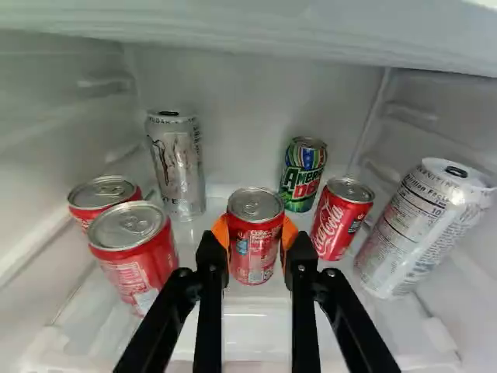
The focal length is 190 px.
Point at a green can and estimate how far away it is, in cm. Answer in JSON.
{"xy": [301, 177], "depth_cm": 28.2}
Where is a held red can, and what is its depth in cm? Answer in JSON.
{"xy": [255, 245], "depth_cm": 15.4}
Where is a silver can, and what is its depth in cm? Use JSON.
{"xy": [179, 166], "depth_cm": 23.6}
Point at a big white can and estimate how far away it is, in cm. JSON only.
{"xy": [416, 226], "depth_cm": 16.1}
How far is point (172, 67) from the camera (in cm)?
25.6
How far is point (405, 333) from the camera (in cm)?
19.3
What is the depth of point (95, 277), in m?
0.21
